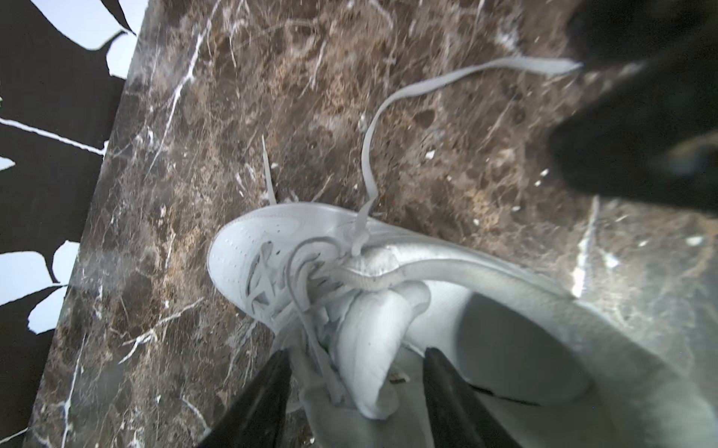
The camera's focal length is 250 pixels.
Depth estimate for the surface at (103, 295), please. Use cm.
36cm
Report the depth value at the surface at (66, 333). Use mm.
391mm
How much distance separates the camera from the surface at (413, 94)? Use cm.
22cm
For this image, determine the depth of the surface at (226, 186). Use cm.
29cm
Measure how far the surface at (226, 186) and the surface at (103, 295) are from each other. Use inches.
10in
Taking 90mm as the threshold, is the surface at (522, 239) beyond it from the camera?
yes
